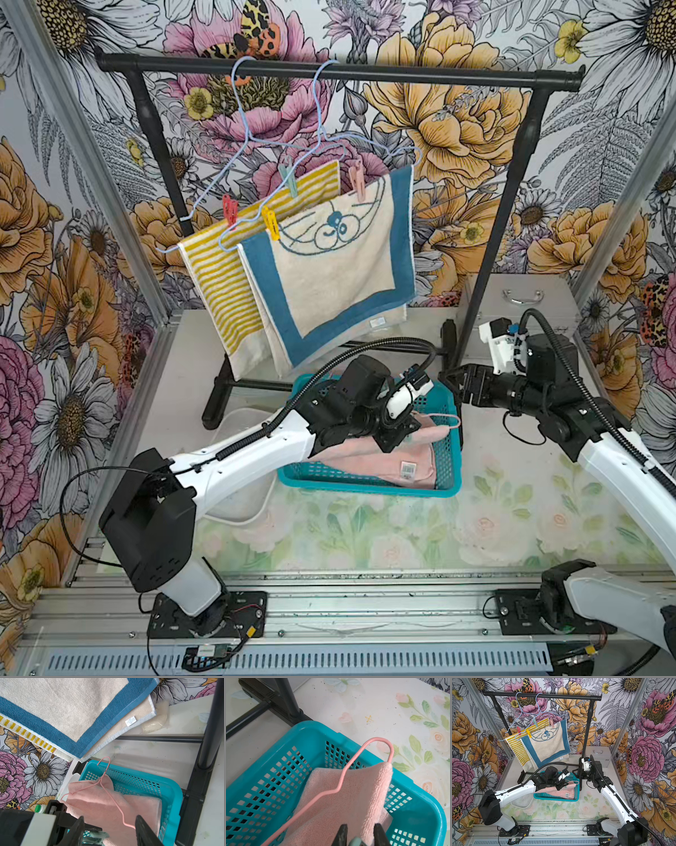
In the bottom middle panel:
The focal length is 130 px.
Estimate depth: the spot at (251, 821).
Approximately 226 millimeters.
What depth would a depth sensor at the camera report for the basket at (309, 723)?
Approximately 225 millimeters.
Length of the straight line joining the basket at (309, 723) and the spot at (363, 727)?
Approximately 168 millimeters.
How far is the spot at (260, 721) from me, looking through this camera?
Approximately 365 millimeters.
